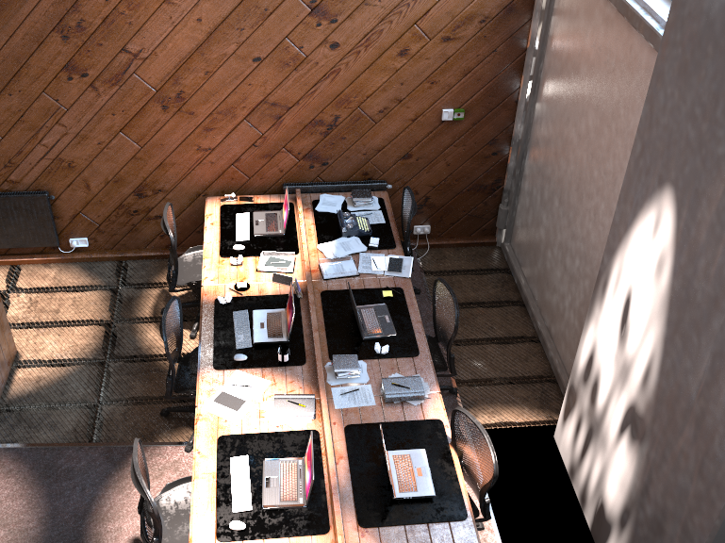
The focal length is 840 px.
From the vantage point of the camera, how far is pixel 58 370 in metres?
7.05

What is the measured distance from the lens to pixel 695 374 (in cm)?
433

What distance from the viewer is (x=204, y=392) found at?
5891 millimetres

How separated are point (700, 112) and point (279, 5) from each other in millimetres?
3972

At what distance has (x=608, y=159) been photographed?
613cm

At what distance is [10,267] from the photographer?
8.19 m

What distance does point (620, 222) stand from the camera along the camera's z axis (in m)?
5.17

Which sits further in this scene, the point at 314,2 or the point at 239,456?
the point at 314,2

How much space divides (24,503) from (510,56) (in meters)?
5.46

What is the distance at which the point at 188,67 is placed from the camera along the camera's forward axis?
7284mm

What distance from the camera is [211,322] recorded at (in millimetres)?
6495

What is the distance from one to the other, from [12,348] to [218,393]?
2346mm

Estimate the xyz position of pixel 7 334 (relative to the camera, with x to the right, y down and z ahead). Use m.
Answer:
(-3.00, 0.53, 6.98)

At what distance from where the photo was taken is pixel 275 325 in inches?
253

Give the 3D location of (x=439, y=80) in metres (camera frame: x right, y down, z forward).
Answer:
(0.70, -1.72, 7.65)

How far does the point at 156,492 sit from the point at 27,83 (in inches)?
145

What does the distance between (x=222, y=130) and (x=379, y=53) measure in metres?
1.58

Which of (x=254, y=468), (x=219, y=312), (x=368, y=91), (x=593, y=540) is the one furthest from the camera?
(x=368, y=91)

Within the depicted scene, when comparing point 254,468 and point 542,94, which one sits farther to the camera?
point 542,94

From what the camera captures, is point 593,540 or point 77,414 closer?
point 593,540

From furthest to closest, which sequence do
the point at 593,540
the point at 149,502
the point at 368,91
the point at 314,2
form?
1. the point at 368,91
2. the point at 314,2
3. the point at 593,540
4. the point at 149,502

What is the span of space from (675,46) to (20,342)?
18.9 ft

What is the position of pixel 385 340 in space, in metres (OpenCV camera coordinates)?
(0.17, 0.53, 6.39)
